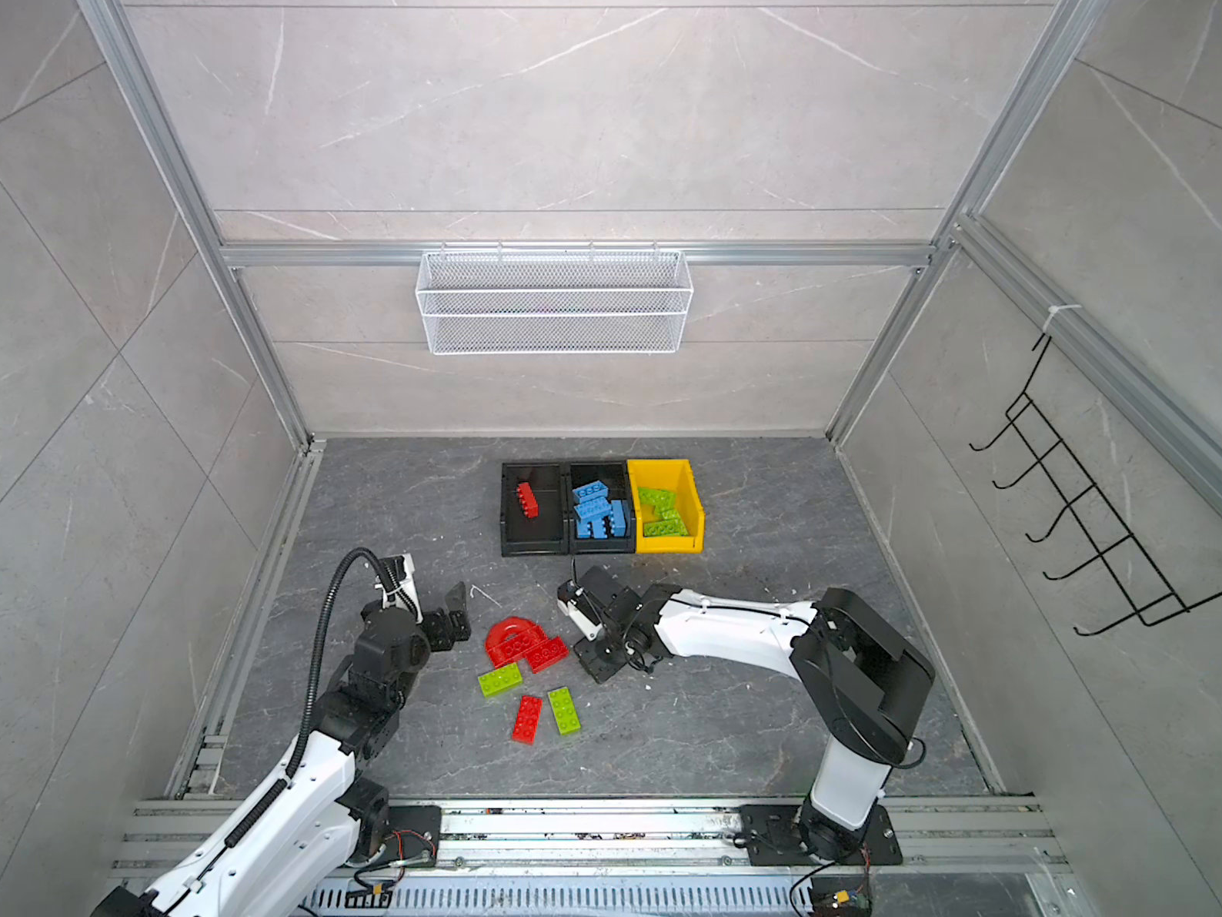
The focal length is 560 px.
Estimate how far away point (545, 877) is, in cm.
72.4
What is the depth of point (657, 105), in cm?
77.7
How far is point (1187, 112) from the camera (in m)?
0.599
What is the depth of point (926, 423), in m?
1.010
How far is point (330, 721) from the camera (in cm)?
58.8
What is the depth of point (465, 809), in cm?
78.7
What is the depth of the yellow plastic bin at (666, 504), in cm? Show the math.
Edge pixels: (661, 455), (672, 554)
True span ≈ 19.7 cm
Apparent span = √((672 - 661)² + (554 - 455)²) = 100 px
Depth = focal length · true span / apparent span = 560 · 19.7 / 100 = 110.3 cm
